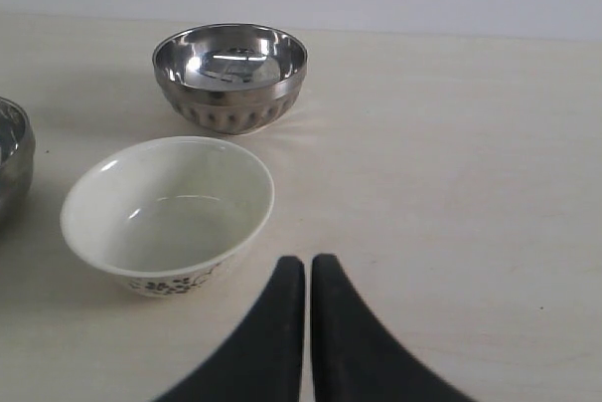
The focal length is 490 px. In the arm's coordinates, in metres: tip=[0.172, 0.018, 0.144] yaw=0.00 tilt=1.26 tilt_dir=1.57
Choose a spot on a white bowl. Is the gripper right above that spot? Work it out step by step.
White bowl: pixel (169, 210)
Going straight down, the gripper lands: below the picture
Offset right in the picture ~ -0.101 m
Offset up in the picture ~ 0.189 m
Picture right, in the arm's axes = (cos(yaw), sin(yaw)) = (cos(0.00), sin(0.00)) = (1.000, 0.000)
Picture up, in the arm's axes = (-sin(yaw), cos(yaw)) = (0.000, 1.000)
Move = offset right * picture right + offset up * picture up = -0.101 * (1.000, 0.000) + 0.189 * (0.000, 1.000) = (-0.101, 0.189) m
New position = tip + move = (0.172, 0.018) + (-0.101, 0.189) = (0.071, 0.207) m
Length of the move = sqrt((-0.101)**2 + 0.189**2) = 0.214 m
Lined up (within 0.02 m)? 0.214 >= 0.02, so no
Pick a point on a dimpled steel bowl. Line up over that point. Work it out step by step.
Dimpled steel bowl: pixel (230, 75)
Going straight down, the gripper lands: below the picture
Offset right in the picture ~ -0.074 m
Offset up in the picture ~ 0.350 m
Picture right, in the arm's axes = (cos(yaw), sin(yaw)) = (cos(0.00), sin(0.00)) = (1.000, 0.000)
Picture up, in the arm's axes = (-sin(yaw), cos(yaw)) = (0.000, 1.000)
Move = offset right * picture right + offset up * picture up = -0.074 * (1.000, 0.000) + 0.350 * (0.000, 1.000) = (-0.074, 0.350) m
New position = tip + move = (0.172, 0.018) + (-0.074, 0.350) = (0.098, 0.368) m
Length of the move = sqrt((-0.074)**2 + 0.350**2) = 0.358 m
Lined up to begin with (within 0.02 m)? 0.358 >= 0.02, so no
